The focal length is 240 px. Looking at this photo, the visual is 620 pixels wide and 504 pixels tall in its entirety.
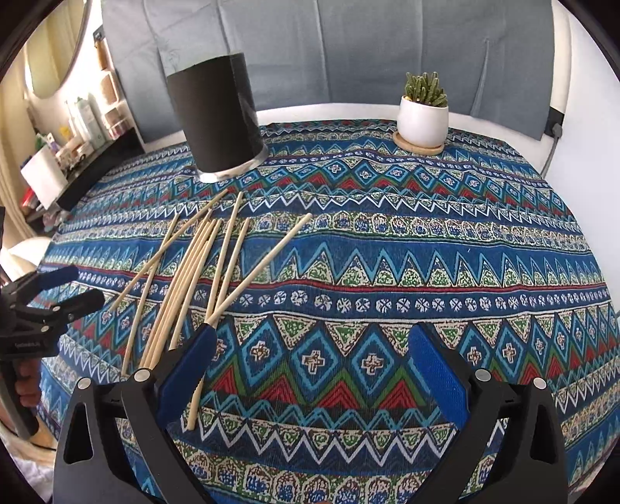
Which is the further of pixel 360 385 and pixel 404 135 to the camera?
pixel 404 135

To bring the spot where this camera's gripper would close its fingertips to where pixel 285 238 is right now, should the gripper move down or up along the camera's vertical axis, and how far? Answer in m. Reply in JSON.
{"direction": "up", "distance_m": 0.053}

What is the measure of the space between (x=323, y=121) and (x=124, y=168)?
1.631 feet

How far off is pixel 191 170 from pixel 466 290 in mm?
398

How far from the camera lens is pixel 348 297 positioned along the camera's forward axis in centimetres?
17.0

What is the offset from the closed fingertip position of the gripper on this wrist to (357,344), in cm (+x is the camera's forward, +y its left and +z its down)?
(1.8, -3.0, 2.0)

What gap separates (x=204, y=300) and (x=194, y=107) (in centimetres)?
22.0

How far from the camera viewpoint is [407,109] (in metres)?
0.26

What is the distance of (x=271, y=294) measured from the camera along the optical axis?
17.8 cm

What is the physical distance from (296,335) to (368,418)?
73 millimetres

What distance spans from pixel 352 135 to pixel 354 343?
32.4 cm

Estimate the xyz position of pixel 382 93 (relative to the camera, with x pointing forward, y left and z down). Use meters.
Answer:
(0.414, -0.159, -0.358)

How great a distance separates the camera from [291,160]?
30.8 centimetres

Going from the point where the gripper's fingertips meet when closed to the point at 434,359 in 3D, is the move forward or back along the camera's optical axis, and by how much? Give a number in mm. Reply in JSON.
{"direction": "back", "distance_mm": 49}

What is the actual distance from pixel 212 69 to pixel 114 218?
0.28 m

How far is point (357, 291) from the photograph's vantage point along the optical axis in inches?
6.79

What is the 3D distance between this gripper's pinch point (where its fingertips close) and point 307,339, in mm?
29

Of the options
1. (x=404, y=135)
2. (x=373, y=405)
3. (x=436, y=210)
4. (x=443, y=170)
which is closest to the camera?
(x=373, y=405)

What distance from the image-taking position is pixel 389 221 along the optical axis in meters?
0.21

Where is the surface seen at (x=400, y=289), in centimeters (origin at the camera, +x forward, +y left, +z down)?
(16.8, -6.8, 2.4)

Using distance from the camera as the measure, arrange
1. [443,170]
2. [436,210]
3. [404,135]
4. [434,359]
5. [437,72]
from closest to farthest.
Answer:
[434,359] → [436,210] → [443,170] → [404,135] → [437,72]

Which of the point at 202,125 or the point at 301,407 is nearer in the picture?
the point at 301,407

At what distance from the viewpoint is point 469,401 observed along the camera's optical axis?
0.05 metres

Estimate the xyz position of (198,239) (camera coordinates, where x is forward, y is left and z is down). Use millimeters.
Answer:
(221, 111, -18)

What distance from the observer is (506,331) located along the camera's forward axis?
13.1cm

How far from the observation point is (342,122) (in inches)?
15.08

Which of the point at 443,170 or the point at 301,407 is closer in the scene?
the point at 301,407
